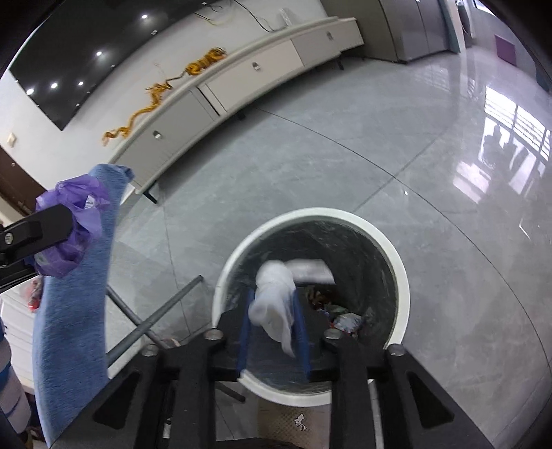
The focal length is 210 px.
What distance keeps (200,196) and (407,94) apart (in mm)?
1143

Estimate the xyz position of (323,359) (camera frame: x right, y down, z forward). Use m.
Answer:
(0.019, 0.045, 0.069)

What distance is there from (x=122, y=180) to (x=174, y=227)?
21.96 inches

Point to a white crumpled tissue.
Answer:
(276,300)

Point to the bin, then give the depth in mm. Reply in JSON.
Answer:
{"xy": [396, 262], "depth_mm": 206}

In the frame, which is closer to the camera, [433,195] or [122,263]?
[433,195]

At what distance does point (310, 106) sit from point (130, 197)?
135.2 centimetres

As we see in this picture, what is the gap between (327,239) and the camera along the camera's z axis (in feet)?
0.985

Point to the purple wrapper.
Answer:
(76, 225)

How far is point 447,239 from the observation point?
402 millimetres

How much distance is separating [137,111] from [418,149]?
138.7cm

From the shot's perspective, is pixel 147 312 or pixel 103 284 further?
pixel 147 312

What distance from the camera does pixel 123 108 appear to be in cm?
87.1

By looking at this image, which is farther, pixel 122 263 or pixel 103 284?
pixel 122 263

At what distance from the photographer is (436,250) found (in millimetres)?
406

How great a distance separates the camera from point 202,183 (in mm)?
978

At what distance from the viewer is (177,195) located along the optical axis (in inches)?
41.16

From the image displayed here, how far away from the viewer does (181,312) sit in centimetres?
66.2

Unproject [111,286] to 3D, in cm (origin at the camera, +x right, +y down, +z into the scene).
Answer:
(-98.0, 28.4, 99.7)

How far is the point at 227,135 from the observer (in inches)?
44.07
